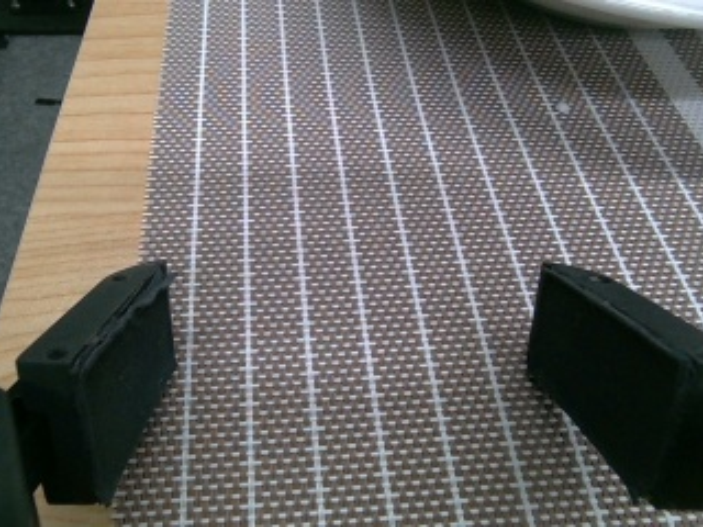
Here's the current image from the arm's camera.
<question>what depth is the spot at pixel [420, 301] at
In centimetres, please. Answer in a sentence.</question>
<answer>From the lens, the spot at pixel [420, 301] is about 11.0 centimetres away.</answer>
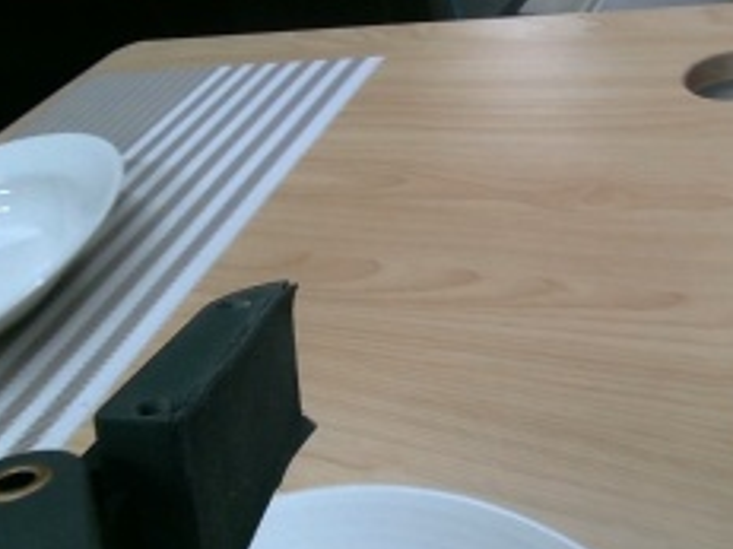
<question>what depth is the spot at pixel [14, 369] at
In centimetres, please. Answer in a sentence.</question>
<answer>From the lens, the spot at pixel [14, 369] is about 35.3 centimetres away.</answer>
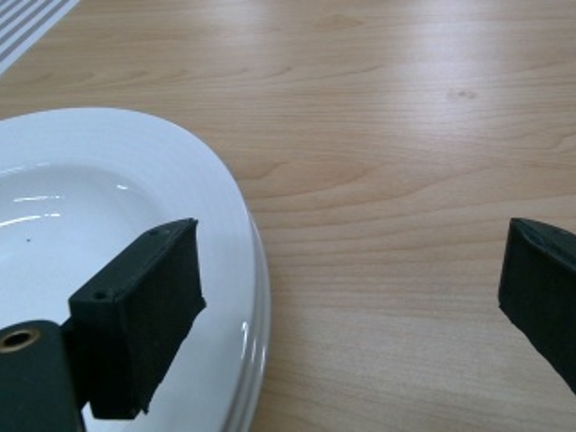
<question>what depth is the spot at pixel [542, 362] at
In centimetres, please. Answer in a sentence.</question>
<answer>From the lens, the spot at pixel [542, 362] is about 13.8 centimetres away.</answer>
